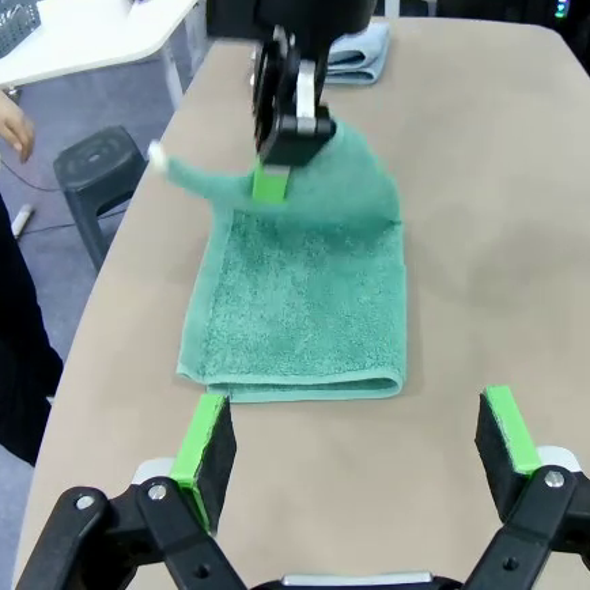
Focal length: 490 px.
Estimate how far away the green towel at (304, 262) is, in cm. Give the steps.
Actual span ≈ 18.1 cm
Opposite edges: (200, 269), (402, 257)
Apparent span = √((402 − 200)² + (269 − 257)²) = 202 px
Depth = focal length × actual span ÷ apparent span = 490 × 18.1 ÷ 202 = 43.9 cm
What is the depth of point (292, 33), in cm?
22.8
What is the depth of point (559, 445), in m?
0.327
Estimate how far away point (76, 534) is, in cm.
7.6
